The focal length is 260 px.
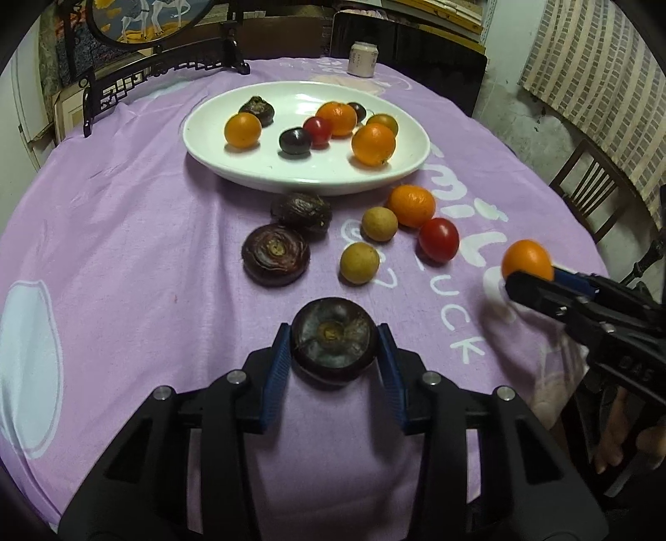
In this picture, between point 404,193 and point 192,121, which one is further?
point 192,121

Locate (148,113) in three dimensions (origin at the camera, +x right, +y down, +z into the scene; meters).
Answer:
(-0.312, -0.256, 0.293)

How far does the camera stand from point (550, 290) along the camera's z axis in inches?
3.83

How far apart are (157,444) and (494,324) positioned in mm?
196

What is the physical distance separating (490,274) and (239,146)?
25.1 cm

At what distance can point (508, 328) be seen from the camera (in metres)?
0.151

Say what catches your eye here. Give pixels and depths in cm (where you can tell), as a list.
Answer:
- dark brown water chestnut (331, 344)
- wooden chair (591, 195)
- red tomato (438, 239): 16.2 cm
- white oval plate (258, 165): 20.8 cm

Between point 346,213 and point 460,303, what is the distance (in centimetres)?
10.8

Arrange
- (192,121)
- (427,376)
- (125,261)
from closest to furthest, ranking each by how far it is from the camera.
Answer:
(427,376)
(125,261)
(192,121)

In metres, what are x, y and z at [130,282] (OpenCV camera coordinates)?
(-0.134, 0.012, 0.131)

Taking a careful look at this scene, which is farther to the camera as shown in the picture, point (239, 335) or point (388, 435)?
point (239, 335)

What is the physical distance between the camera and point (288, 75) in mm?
424

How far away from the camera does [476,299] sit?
0.166 meters

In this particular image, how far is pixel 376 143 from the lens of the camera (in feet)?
0.663

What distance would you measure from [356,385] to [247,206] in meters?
0.147

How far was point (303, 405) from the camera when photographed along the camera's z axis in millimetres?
111

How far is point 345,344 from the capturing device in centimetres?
10.7

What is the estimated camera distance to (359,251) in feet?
0.497
